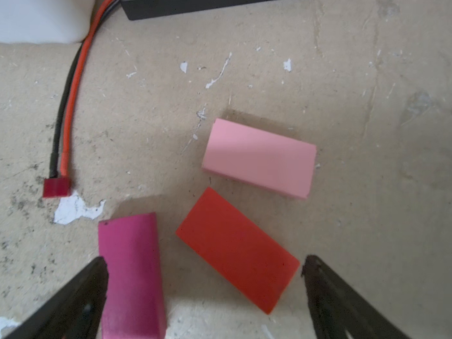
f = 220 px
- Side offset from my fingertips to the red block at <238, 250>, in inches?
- Right 0.7 inches
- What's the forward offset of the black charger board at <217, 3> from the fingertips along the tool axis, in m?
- 0.124 metres
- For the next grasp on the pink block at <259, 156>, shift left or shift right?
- Right
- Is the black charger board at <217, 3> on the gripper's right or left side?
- Right
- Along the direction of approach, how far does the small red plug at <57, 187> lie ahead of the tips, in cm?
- 4.4 centimetres
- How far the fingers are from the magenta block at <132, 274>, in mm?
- 42 millimetres
